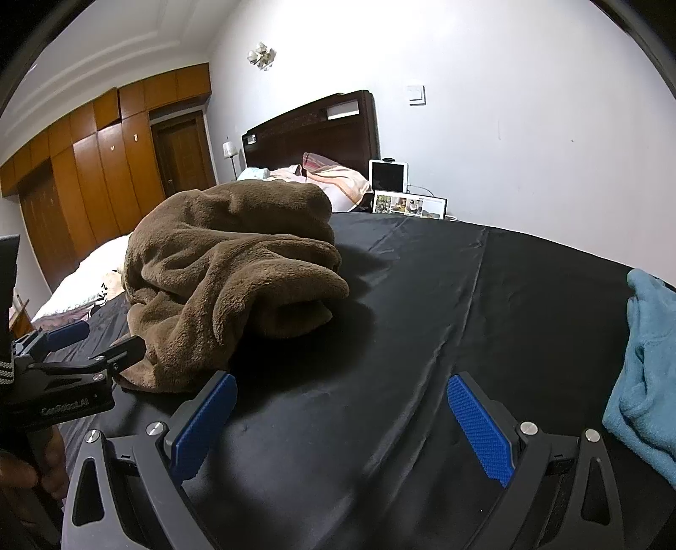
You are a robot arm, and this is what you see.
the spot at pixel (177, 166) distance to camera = 118in
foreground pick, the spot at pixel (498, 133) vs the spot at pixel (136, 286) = The spot at pixel (136, 286)
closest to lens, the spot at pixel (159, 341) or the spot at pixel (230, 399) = The spot at pixel (230, 399)
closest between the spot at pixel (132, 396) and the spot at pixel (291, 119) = The spot at pixel (132, 396)
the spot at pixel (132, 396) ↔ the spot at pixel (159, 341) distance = 4in
